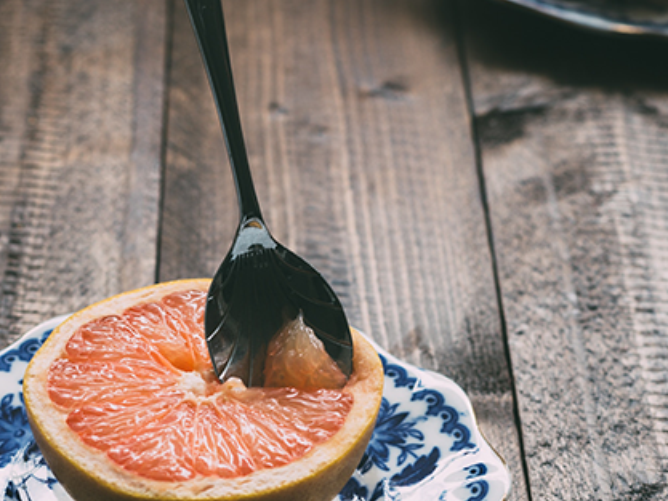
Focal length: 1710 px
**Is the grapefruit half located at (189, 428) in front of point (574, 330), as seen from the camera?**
Yes.

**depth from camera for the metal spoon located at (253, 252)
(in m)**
It's about 0.505 m away.

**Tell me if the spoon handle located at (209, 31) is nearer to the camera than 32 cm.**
No.

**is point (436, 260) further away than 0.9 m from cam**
No.

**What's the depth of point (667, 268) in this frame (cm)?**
Close to 62.3 cm.

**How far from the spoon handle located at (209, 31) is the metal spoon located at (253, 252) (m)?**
Close to 0.066 m.

